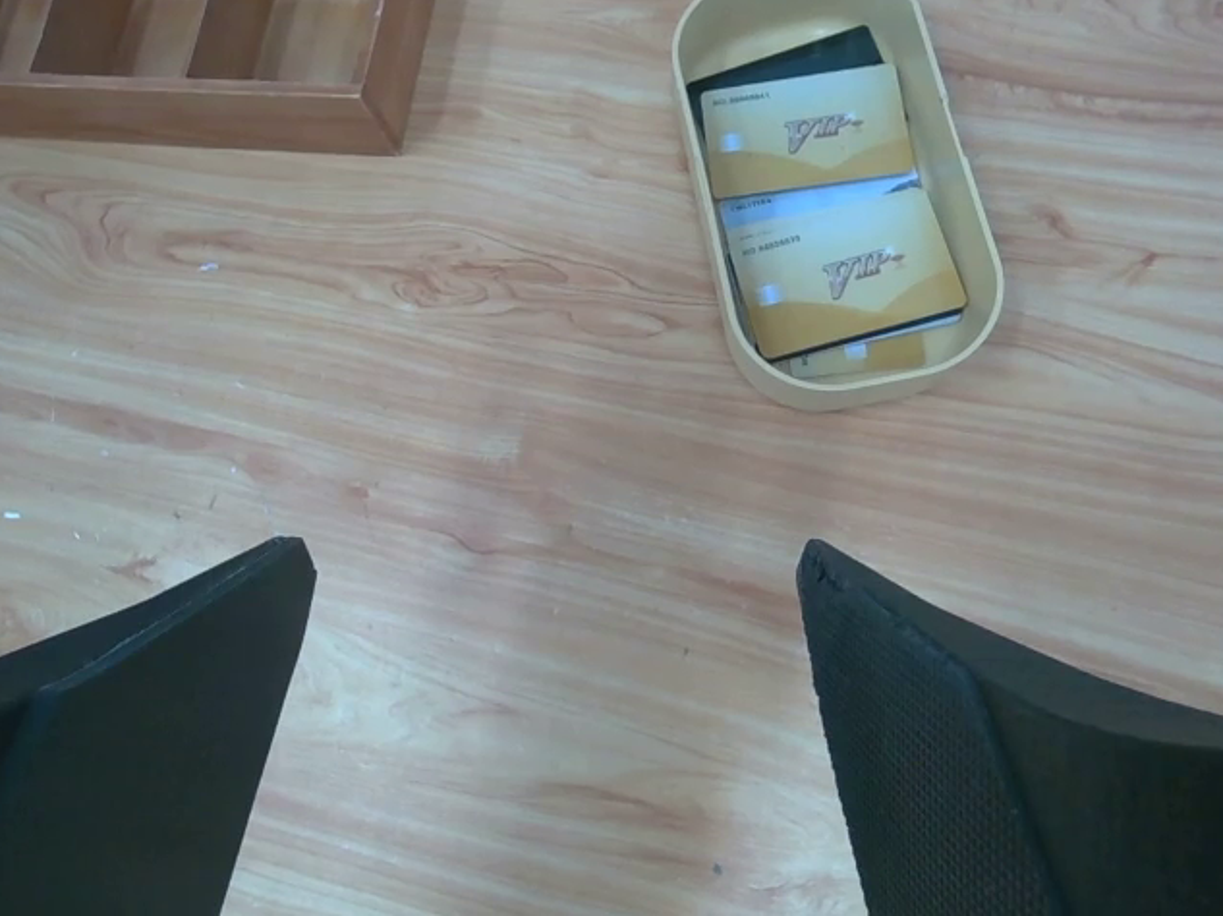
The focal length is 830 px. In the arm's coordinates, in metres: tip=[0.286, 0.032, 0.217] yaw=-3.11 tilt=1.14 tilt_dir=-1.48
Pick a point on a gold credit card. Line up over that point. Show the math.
Gold credit card: at (804, 132)
Spot straight below the gripper: (631, 623)
Gap right in the picture: about 0.082 m
Gap up in the picture: about 0.209 m
Picture right, in the arm's axes = (cos(yaw), sin(yaw)) = (cos(-3.11), sin(-3.11)) = (-1.000, -0.032)
Picture up, in the arm's axes = (-sin(yaw), cos(yaw)) = (0.032, -1.000)
Move = gap right * picture right + gap up * picture up = 0.082 * (-1.000, -0.032) + 0.209 * (0.032, -1.000) = (-0.075, -0.212) m
Goal = tip + move = (0.286, 0.032) + (-0.075, -0.212) = (0.211, -0.180) m
Distance to move = sqrt((-0.075)^2 + (-0.212)^2) = 0.225 m
Lined up already (within 0.02 m)? 0.225 >= 0.02, so no
